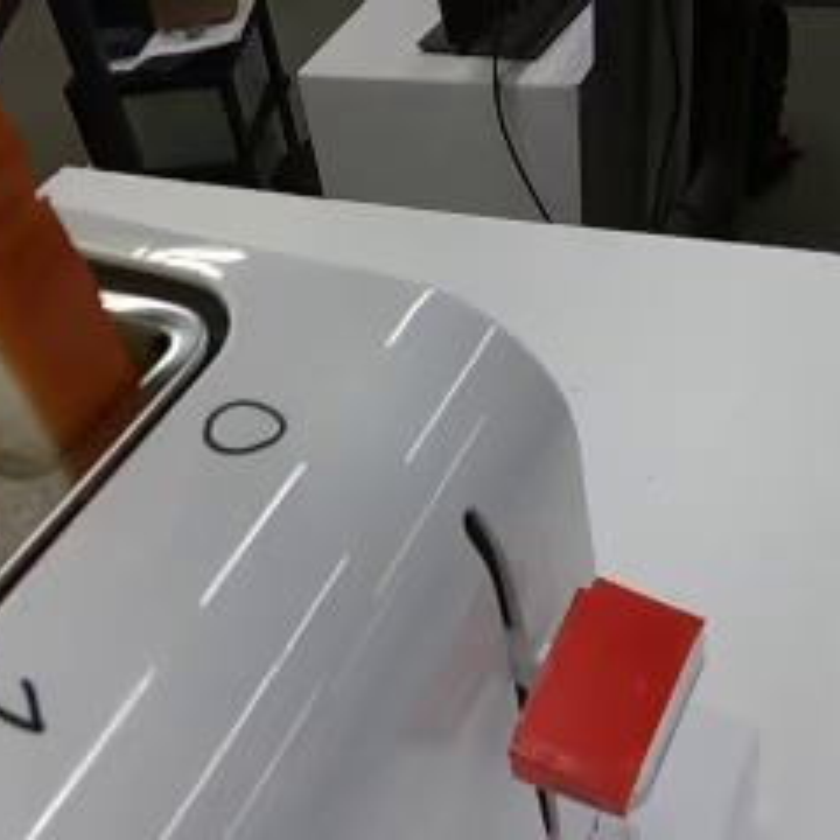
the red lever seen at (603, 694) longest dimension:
0.034 m
